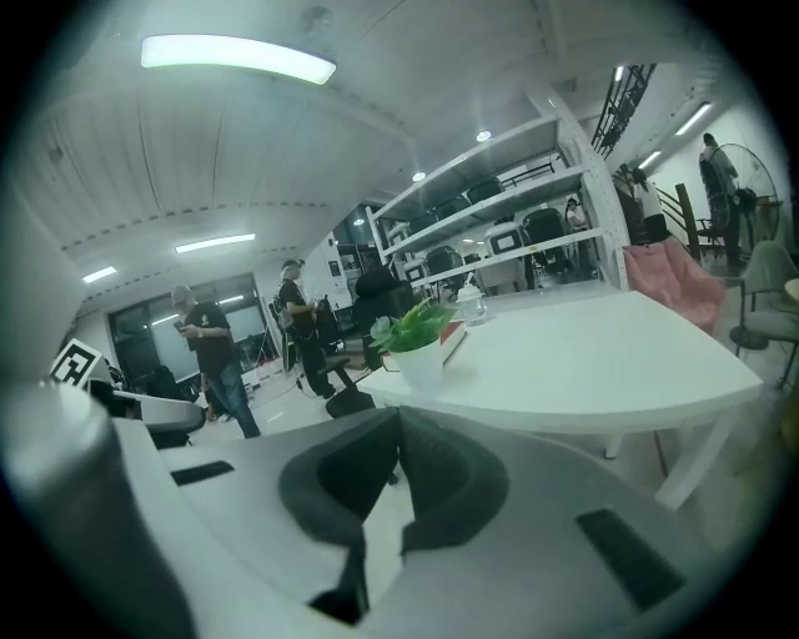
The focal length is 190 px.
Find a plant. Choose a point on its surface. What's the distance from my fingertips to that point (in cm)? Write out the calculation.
Where the fingertips would meet: pixel (387, 404), depth ≈ 10.7 cm
Plant: pixel (420, 327), depth ≈ 34.2 cm
Ahead = object depth - fingertip depth = 34.2 - 10.7 = 23.5 cm
Right of the fingertips ≈ 4.5 cm
Down from the fingertips ≈ -3.2 cm
Distance = √(ahead² + right² + down²) = √(23.5² + 4.5² + (-3.2)²) = 24.1 cm
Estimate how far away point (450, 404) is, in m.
0.302
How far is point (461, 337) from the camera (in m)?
0.584
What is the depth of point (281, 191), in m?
2.097
